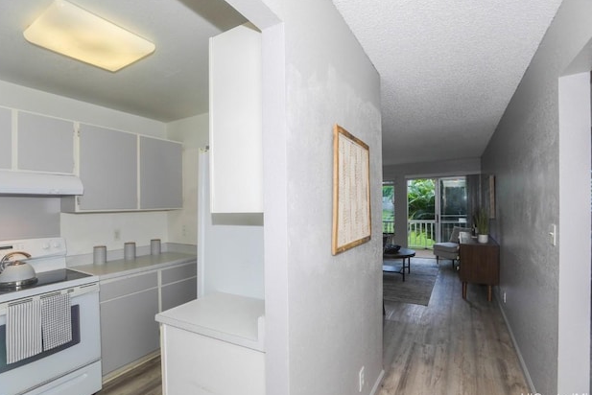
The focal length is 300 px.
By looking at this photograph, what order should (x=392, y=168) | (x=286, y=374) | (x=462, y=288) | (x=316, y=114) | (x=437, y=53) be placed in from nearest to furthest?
(x=286, y=374) → (x=316, y=114) → (x=437, y=53) → (x=462, y=288) → (x=392, y=168)

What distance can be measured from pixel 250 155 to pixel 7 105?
2.59 m

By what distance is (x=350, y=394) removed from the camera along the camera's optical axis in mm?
1731

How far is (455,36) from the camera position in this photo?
184 cm

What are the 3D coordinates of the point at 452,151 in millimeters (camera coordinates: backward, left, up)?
(-5739, -2976, 885)

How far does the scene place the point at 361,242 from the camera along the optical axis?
1.85 metres

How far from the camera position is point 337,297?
156cm

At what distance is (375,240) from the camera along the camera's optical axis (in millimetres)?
2283

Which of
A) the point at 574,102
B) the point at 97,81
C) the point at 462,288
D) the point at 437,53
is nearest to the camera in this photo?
the point at 574,102

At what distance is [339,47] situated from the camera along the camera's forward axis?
1592 millimetres

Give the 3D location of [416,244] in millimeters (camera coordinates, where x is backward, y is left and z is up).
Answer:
(-8495, -3414, -1344)

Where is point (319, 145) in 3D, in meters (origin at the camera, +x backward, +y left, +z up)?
(-1.38, -0.11, 0.24)

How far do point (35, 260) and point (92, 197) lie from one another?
646mm

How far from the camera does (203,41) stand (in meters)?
1.98

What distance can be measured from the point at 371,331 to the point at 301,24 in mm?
1961

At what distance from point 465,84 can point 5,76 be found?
380cm

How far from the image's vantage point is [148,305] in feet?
9.00

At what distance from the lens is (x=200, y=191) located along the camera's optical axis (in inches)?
71.9

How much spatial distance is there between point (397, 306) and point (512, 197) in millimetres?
1925

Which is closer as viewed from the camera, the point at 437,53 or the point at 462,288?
the point at 437,53

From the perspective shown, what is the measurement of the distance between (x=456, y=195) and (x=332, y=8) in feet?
23.8

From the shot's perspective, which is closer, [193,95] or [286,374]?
[286,374]
